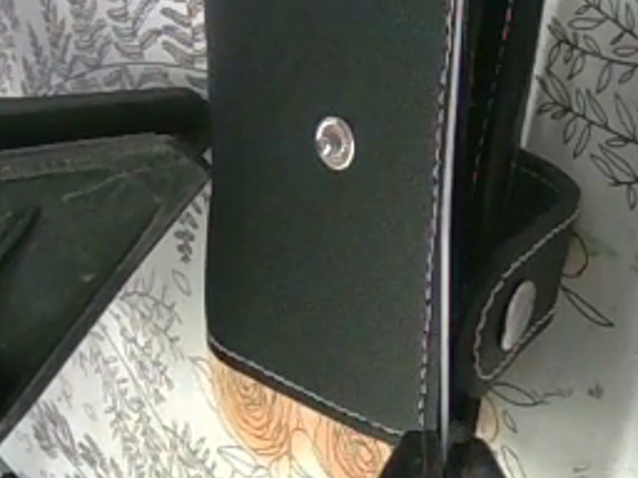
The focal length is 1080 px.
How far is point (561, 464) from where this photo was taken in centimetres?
18.2

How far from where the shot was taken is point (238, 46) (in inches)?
7.90

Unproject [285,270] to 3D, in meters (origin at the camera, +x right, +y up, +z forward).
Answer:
(-0.006, -0.006, 0.201)

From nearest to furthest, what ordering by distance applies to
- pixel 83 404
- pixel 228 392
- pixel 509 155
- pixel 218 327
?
pixel 509 155 → pixel 218 327 → pixel 228 392 → pixel 83 404

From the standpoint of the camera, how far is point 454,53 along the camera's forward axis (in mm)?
160

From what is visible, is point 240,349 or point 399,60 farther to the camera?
point 240,349

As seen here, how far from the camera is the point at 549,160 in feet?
0.567

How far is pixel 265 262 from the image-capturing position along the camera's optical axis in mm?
205

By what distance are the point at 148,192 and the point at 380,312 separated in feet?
0.220

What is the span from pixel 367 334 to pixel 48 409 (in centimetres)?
22.6

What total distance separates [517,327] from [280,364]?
0.056m

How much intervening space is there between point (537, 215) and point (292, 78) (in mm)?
50

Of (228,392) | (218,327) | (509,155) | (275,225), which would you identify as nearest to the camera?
(509,155)

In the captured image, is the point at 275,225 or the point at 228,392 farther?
the point at 228,392

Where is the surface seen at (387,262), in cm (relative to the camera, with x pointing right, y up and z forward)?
(1.2, -0.4, 17.9)

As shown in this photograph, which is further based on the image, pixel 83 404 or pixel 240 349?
pixel 83 404

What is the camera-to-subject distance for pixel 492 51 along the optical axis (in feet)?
0.549

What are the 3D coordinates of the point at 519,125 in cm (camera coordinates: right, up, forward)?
(3.2, 1.8, 17.1)

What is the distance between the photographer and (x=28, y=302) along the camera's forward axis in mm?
235

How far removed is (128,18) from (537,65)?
14.0 cm

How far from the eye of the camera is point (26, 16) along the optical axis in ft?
1.094

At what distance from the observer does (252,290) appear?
0.211 m
